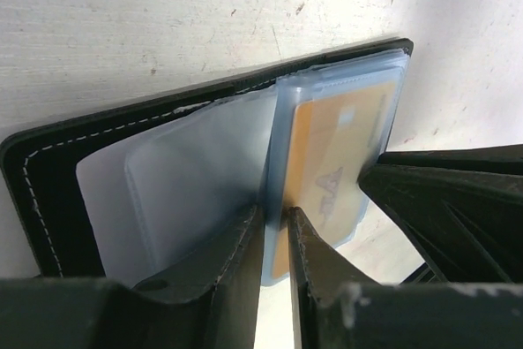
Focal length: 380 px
Prompt: How far do the arm's fingertips sit from the gold credit card, in inches?
Response: ~1.7in

